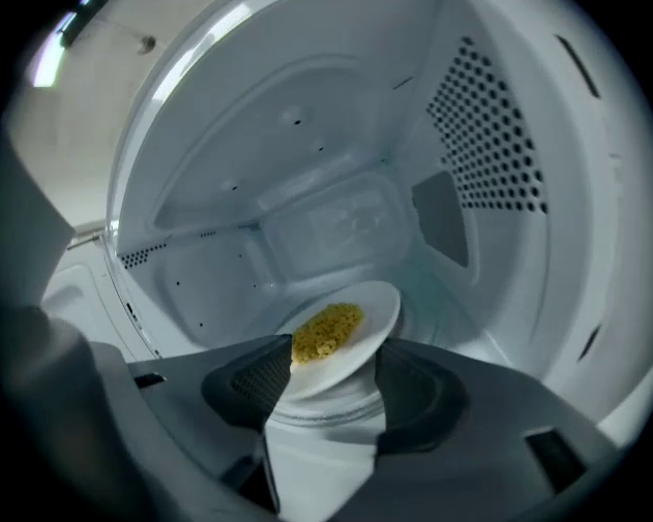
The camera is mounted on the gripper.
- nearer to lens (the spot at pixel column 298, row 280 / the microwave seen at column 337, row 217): the microwave seen at column 337, row 217
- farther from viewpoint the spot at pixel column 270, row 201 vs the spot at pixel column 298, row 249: the spot at pixel column 298, row 249
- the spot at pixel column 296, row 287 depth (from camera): 35.2 cm
